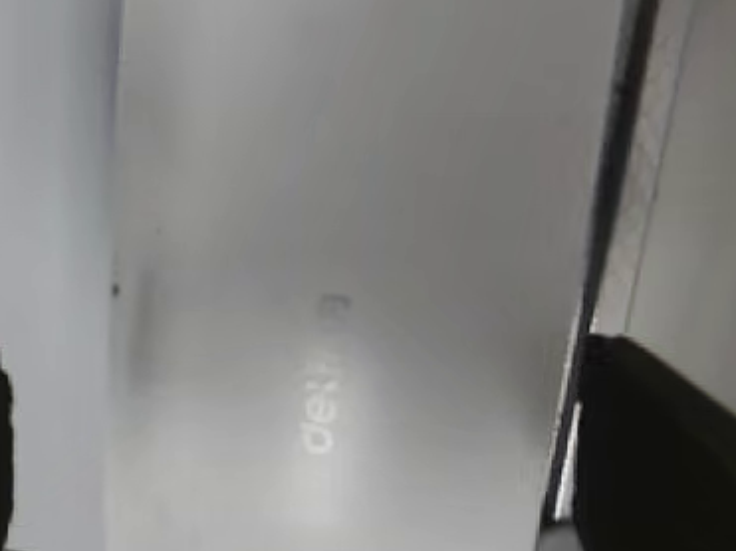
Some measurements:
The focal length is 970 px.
depth from camera for point (x=705, y=42)
In meters, please. Use a full sentence. The range from the camera to point (x=705, y=42) is 0.161 m.
depth from camera for point (x=139, y=78)
In meters, please. Use a full sentence. The range from the camera to point (x=139, y=78) is 0.137 m.
depth from camera for point (x=588, y=18)
In meters, please. Use a full sentence. The range from the camera to point (x=588, y=18) is 0.128 m.
depth from camera for point (x=326, y=446)
In meters, please. Use a full sentence. The range from the camera to point (x=326, y=446) is 0.150 m.
